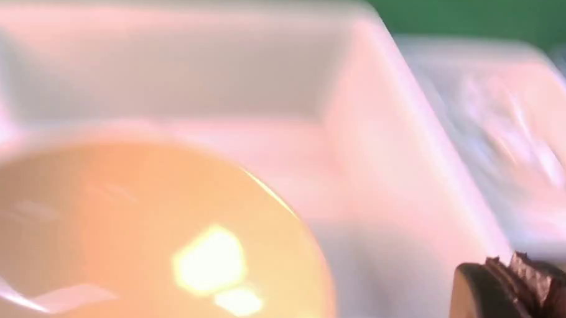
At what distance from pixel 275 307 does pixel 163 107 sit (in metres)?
0.35

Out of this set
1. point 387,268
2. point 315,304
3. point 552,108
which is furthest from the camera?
point 552,108

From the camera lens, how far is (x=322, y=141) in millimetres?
623

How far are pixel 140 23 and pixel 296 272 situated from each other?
1.065 feet

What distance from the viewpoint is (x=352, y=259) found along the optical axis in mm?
522

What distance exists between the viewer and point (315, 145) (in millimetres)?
622

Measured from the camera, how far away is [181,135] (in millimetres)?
599

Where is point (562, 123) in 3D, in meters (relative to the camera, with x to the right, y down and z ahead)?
(0.306, -0.039, 0.614)

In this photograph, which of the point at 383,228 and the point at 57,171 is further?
the point at 383,228

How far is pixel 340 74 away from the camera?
59.3cm

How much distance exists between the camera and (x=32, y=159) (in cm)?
31.3

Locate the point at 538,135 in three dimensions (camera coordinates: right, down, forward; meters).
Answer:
(0.290, -0.026, 0.636)

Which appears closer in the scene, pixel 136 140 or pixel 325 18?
pixel 136 140

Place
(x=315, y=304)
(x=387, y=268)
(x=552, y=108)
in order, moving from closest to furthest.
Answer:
(x=315, y=304) < (x=387, y=268) < (x=552, y=108)

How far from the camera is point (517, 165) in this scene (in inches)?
23.16

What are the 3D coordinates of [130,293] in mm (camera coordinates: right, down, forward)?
(-91, 80, 337)

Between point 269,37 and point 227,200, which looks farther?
point 269,37

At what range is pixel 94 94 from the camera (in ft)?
1.89

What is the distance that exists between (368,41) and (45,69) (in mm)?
312

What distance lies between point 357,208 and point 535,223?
0.539 feet

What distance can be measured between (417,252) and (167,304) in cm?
20.3

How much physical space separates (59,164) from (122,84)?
26.5 cm

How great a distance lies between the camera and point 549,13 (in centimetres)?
66.3
